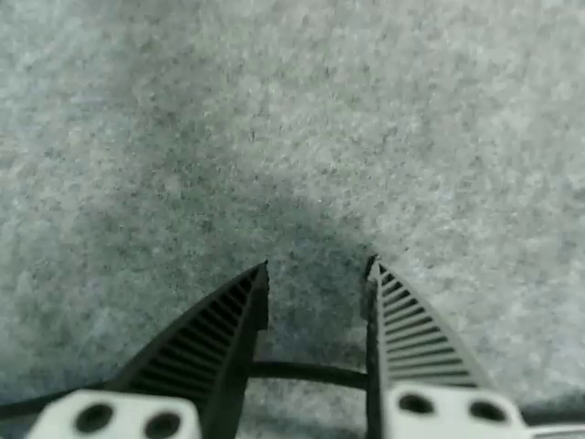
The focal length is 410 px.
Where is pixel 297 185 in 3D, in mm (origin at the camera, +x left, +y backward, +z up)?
(-2, -162, 13)

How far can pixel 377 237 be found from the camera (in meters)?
0.148

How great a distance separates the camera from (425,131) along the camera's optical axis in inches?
5.81

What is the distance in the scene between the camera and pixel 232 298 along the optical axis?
0.115 meters

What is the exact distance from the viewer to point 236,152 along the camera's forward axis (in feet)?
0.562

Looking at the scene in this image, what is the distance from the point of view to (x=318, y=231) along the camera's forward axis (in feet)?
0.513

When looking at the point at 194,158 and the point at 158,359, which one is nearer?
the point at 158,359

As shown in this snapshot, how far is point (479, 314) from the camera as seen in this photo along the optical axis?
131 millimetres

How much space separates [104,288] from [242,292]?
0.089m

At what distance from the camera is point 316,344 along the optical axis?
0.149m

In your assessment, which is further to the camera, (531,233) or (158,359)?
(531,233)

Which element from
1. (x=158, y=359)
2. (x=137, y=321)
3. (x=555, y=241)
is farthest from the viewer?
(x=137, y=321)

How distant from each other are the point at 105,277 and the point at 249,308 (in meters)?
0.094

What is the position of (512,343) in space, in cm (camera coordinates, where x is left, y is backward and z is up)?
(-6.7, -12.6, -3.8)

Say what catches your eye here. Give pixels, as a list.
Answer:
- black cable (307,374)

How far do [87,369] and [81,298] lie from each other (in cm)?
2.9

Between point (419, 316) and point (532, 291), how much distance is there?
0.161ft

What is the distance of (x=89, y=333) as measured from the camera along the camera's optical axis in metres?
0.176
